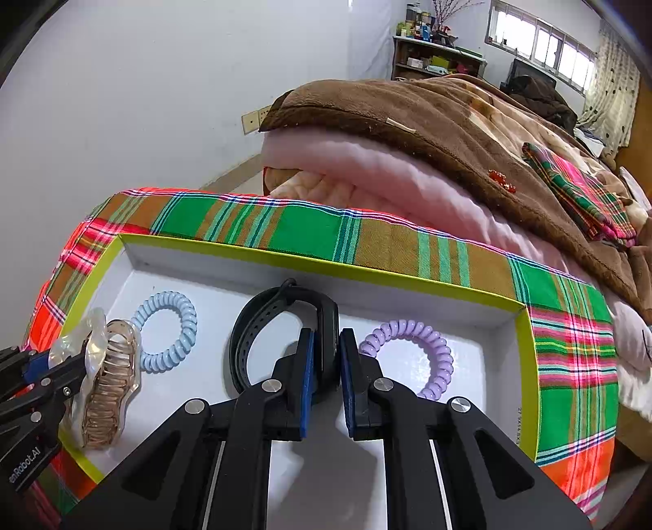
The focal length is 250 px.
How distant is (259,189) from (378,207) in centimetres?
83.4

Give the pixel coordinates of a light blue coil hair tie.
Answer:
(167, 330)

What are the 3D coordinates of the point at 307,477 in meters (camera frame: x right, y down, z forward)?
(-0.008, 0.096, 0.089)

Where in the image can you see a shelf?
[436, 57]

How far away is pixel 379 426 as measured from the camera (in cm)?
6.4

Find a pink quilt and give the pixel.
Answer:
[387, 175]

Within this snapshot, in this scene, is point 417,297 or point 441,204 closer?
point 417,297

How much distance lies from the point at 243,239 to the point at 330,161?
0.19 meters

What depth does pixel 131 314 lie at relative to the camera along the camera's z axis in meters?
0.14

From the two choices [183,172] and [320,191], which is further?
[183,172]

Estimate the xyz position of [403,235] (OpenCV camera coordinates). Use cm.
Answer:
(5.6, -2.8, 17.1)

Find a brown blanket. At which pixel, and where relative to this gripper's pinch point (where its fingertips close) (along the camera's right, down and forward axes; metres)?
[448, 118], offset (0.206, -0.294, 0.192)

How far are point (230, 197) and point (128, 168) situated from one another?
28.50 inches

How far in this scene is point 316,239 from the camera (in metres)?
0.17

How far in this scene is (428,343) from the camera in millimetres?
125

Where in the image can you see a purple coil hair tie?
(412, 357)

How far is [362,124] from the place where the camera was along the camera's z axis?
27.3 centimetres

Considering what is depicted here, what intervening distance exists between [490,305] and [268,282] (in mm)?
125

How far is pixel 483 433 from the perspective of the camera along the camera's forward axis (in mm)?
51

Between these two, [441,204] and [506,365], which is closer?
[506,365]

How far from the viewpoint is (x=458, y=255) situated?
0.16 meters

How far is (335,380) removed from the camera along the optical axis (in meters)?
0.11

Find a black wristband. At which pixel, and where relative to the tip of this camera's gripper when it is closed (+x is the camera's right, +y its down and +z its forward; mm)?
[253,326], offset (-38, -9, -3)
